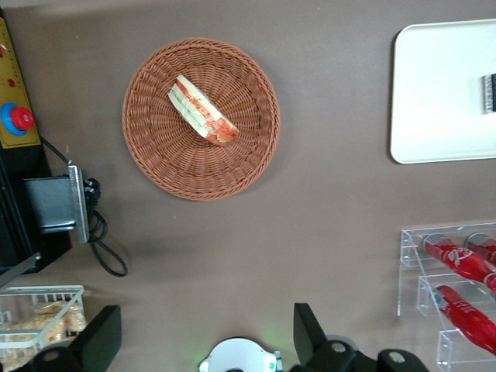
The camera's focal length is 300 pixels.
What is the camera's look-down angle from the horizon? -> 79 degrees.
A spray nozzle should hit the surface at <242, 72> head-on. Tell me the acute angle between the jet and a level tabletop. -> 43 degrees.
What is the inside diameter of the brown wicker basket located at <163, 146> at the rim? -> 272 mm.
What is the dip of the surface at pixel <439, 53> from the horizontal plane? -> 0 degrees.
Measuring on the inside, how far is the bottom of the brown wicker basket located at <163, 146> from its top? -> 48 mm.
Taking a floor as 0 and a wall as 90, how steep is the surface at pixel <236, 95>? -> 7 degrees.
